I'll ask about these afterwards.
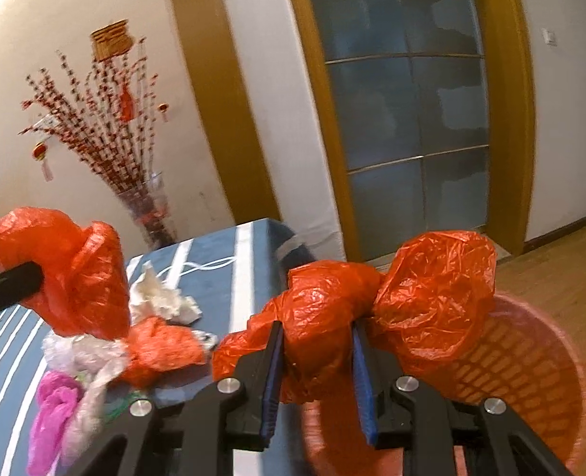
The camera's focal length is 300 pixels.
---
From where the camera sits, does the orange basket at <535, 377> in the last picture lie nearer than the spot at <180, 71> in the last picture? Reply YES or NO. YES
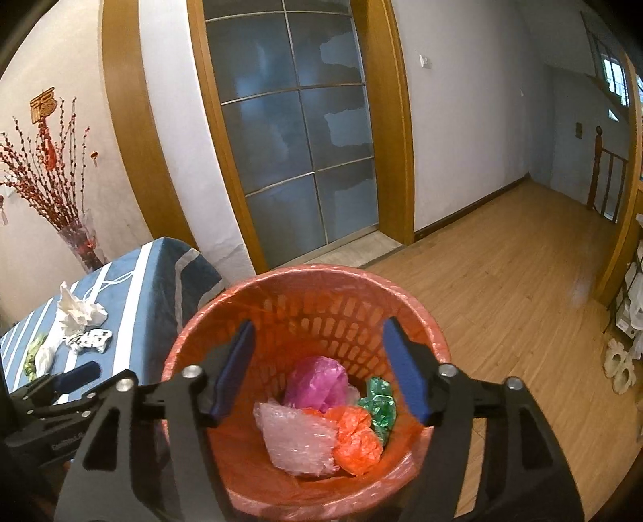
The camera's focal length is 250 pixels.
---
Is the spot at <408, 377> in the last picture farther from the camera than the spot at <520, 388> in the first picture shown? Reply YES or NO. NO
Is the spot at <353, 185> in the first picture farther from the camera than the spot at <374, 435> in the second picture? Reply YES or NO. YES
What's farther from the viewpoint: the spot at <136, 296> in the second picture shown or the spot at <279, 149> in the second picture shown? spot at <279, 149> in the second picture shown
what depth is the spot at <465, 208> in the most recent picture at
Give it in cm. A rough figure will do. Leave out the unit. 181
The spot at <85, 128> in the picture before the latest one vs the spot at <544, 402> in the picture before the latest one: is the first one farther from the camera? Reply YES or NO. YES
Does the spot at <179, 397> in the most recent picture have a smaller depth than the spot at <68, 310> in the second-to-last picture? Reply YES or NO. YES
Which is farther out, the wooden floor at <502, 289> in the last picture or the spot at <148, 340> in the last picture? wooden floor at <502, 289> in the last picture
